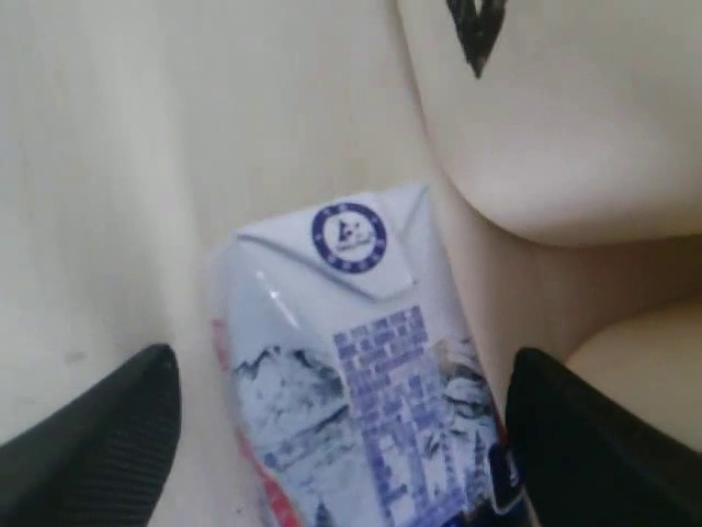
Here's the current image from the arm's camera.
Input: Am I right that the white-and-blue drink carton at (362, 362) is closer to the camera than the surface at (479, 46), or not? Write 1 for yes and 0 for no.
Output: 1
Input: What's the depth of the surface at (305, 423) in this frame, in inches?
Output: It's roughly 3.3 inches from the lens.
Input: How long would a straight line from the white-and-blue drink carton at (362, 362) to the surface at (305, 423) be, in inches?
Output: It comes to 0.5 inches.
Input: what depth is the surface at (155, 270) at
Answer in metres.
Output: That's 0.122 metres.
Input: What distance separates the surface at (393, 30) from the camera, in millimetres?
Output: That's 158 millimetres.
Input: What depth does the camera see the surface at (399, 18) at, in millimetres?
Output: Close to 159 millimetres.
